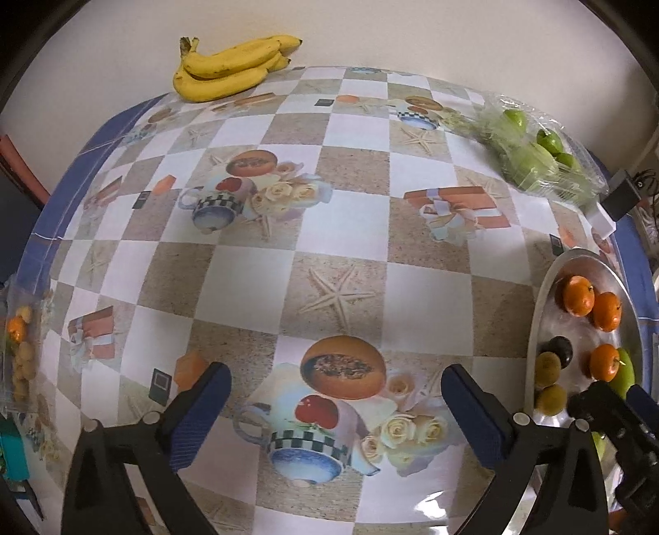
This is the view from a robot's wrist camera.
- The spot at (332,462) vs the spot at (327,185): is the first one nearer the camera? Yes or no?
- yes
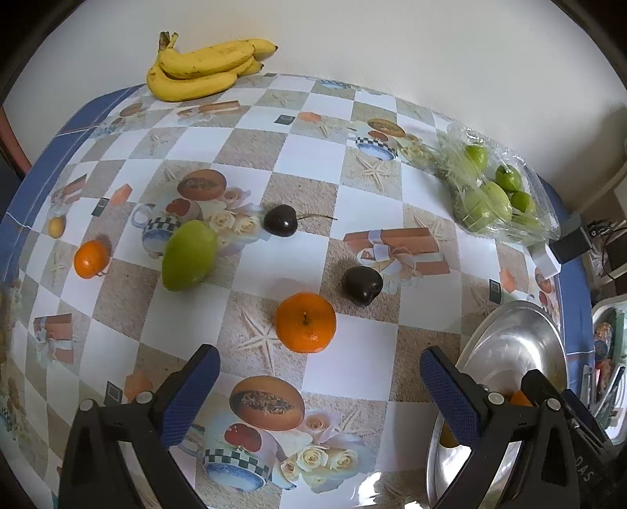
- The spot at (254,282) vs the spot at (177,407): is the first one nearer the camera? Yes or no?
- no
